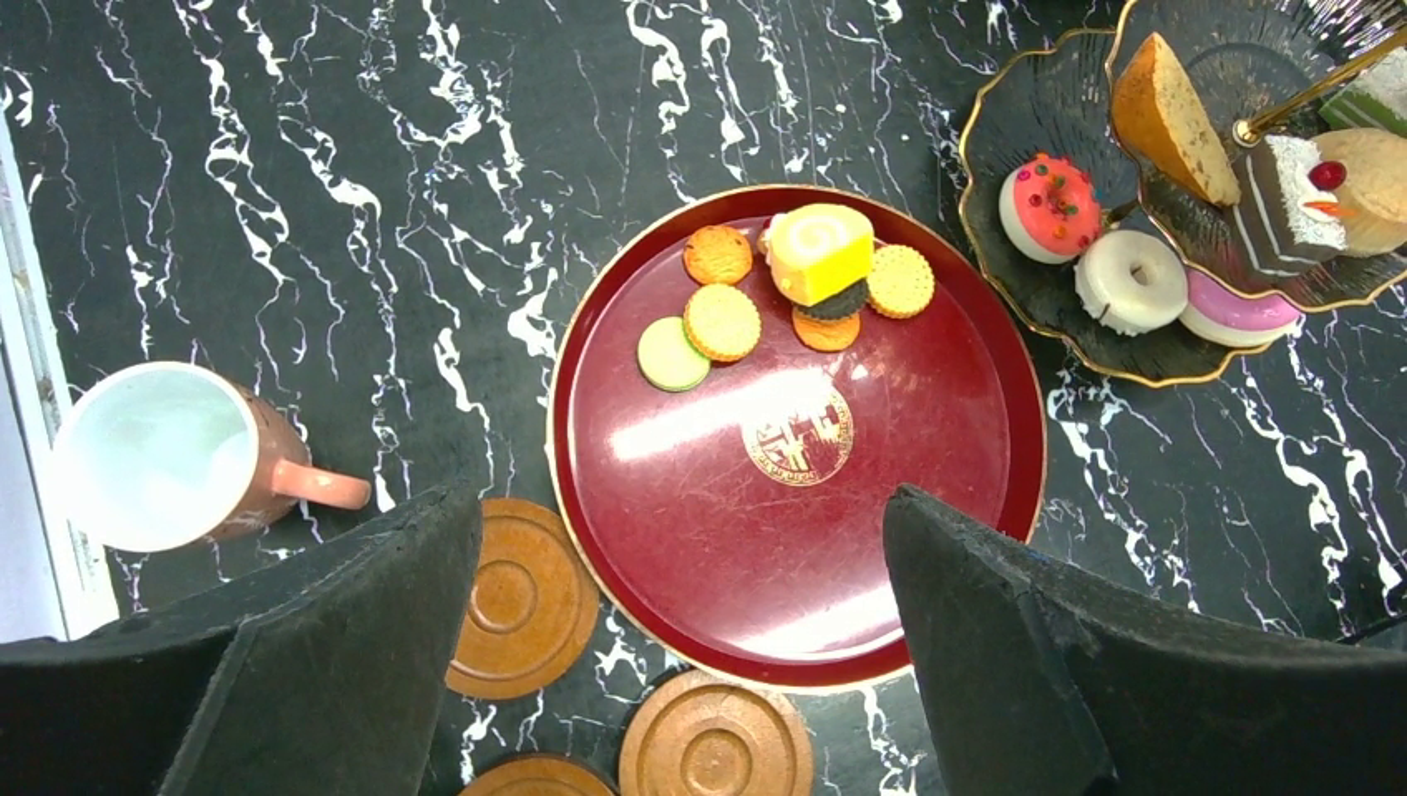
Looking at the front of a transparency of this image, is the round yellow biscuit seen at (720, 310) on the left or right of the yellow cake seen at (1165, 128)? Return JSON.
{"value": "left"}

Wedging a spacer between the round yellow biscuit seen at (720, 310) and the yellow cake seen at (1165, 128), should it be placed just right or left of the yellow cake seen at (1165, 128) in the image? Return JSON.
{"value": "left"}

